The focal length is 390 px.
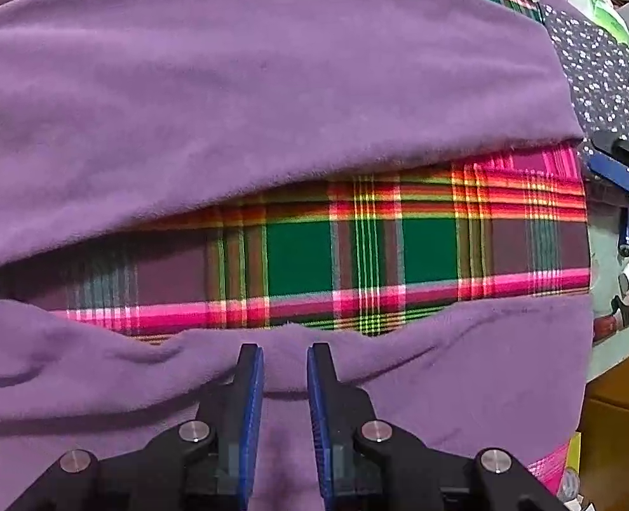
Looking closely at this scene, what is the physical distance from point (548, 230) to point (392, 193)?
0.13 metres

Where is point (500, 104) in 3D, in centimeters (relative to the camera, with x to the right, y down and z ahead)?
(13.2, -10.4, 23.6)

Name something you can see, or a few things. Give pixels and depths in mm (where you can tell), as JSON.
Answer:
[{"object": "dark floral cloth", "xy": [601, 81]}, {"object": "purple garment", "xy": [176, 94], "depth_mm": 181}]

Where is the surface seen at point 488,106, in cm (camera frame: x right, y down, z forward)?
(11.9, -9.9, 23.2)

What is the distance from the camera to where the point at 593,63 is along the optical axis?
13.93 inches

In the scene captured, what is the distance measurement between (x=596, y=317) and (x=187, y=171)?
0.52 metres

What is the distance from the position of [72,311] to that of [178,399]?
0.07 meters

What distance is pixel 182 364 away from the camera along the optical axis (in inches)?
6.48

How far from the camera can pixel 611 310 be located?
1.428ft

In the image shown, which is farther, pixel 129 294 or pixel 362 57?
pixel 362 57

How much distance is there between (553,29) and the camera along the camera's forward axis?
349 mm

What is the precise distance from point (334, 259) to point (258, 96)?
95 mm

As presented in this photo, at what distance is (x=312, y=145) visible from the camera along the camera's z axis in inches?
7.66

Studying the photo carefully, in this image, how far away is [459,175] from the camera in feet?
0.74

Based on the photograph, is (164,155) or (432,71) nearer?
(164,155)

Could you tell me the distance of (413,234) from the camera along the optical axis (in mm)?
215

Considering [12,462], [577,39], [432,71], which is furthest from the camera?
[577,39]

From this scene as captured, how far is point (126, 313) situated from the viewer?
0.571ft
